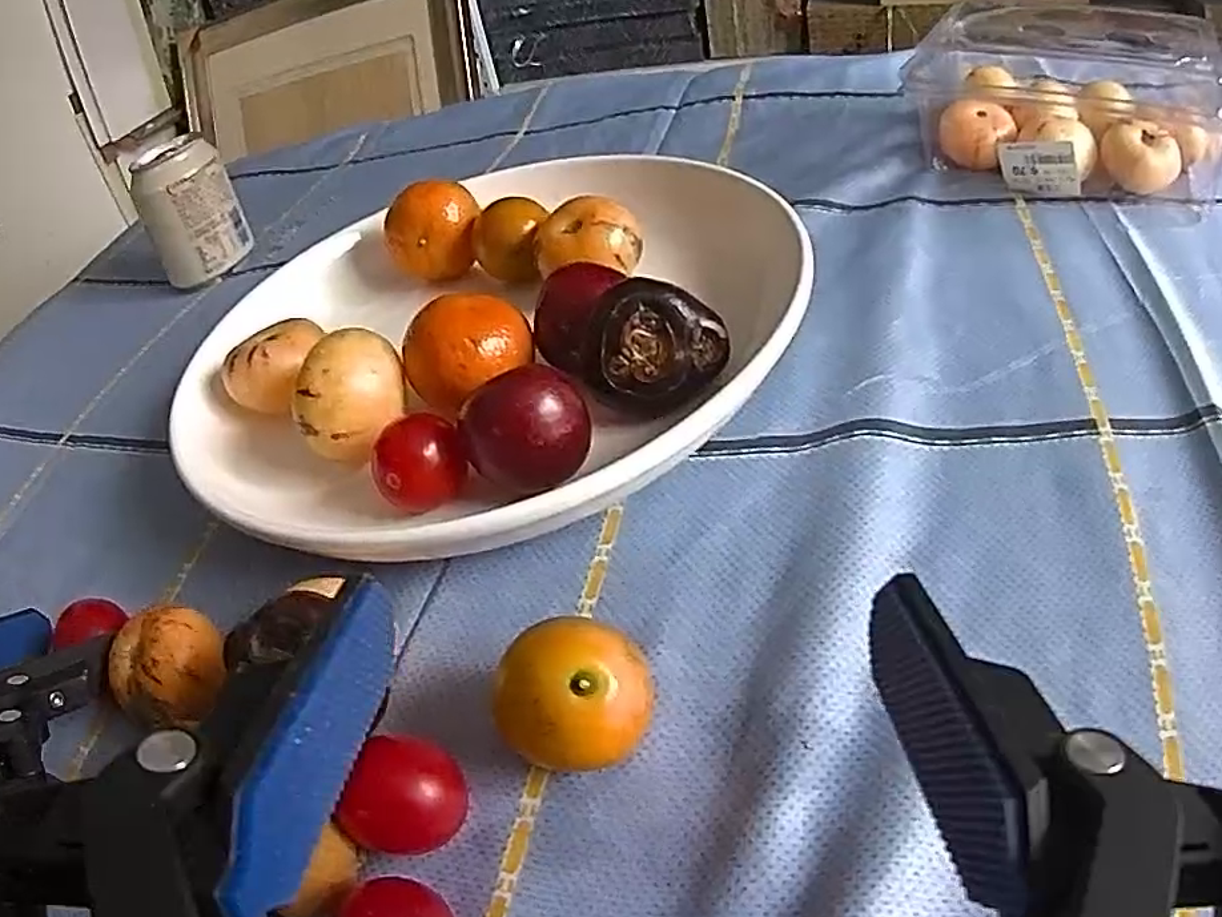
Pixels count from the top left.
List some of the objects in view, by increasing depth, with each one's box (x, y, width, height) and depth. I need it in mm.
- red cherry tomato: [334, 733, 135, 121], 161 mm
- red cherry tomato: [370, 411, 99, 101], 242 mm
- pale yellow fruit: [293, 327, 112, 136], 259 mm
- pale yellow fruit: [220, 318, 103, 97], 296 mm
- pale yellow fruit: [1100, 121, 83, 75], 329 mm
- white oval plate: [169, 156, 644, 406], 342 mm
- pale yellow fruit: [1077, 79, 56, 55], 357 mm
- pale yellow fruit: [937, 96, 80, 76], 379 mm
- white beverage can: [130, 133, 123, 156], 441 mm

